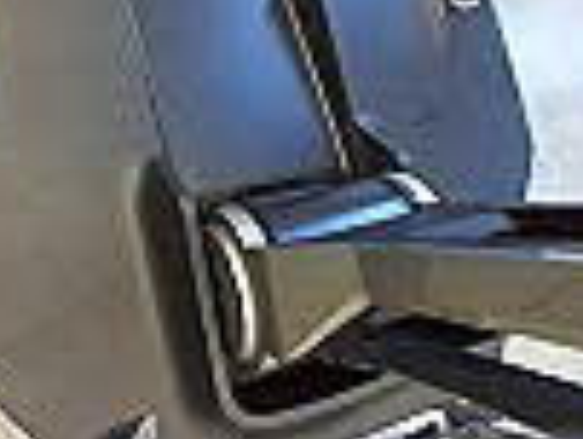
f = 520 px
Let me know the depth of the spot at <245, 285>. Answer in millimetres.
The distance between the lens and the spot at <245, 285> is 358 millimetres.

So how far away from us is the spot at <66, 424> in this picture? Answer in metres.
The distance from the camera to the spot at <66, 424> is 0.364 metres.

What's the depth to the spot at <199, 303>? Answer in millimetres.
The spot at <199, 303> sits 382 millimetres from the camera.

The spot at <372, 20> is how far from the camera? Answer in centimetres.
From the lens, the spot at <372, 20> is about 54.2 centimetres away.

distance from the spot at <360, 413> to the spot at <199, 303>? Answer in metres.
The distance from the spot at <360, 413> to the spot at <199, 303> is 0.194 metres.

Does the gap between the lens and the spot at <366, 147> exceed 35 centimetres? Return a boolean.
True

